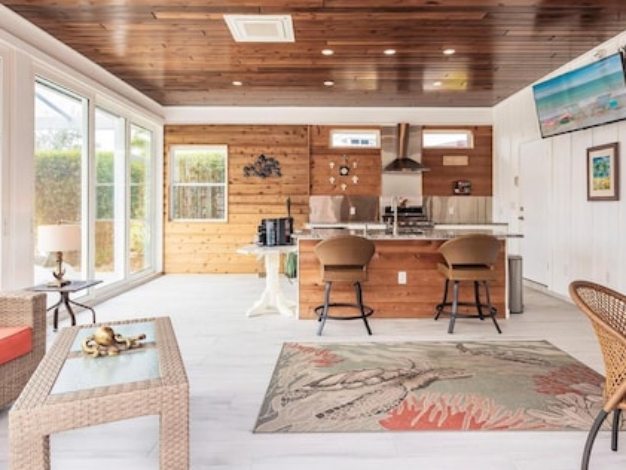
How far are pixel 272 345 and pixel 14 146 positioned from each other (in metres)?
2.86

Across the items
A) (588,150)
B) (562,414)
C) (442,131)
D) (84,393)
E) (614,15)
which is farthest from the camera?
(442,131)

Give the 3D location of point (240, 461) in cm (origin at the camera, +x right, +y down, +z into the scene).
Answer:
(-34, 106, 230)

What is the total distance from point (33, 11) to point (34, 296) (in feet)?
8.49

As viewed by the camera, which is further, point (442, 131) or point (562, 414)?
point (442, 131)

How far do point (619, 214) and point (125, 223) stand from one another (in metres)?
6.09

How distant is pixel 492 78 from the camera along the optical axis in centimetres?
603

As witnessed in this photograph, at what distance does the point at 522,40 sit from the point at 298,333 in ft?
12.0

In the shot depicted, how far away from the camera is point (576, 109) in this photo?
5.10 meters

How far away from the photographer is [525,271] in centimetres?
686

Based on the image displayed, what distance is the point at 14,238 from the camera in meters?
4.21

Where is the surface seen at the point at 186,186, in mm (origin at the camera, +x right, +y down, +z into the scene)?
(-2183, -850, 8225)

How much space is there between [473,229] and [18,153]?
578 cm

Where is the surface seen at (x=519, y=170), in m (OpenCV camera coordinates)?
(3.09, -0.97, 6.94)

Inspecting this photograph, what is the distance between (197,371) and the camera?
3.51 meters

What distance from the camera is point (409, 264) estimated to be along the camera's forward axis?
16.4ft

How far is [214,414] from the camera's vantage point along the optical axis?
9.20 feet

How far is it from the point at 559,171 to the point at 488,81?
1512mm

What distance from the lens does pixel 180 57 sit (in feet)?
17.4

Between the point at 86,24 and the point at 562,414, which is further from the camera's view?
the point at 86,24

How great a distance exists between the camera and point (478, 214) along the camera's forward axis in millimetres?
8043

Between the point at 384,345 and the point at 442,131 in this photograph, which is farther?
the point at 442,131

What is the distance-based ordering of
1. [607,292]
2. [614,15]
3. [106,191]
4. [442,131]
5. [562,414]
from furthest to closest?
[442,131], [106,191], [614,15], [562,414], [607,292]
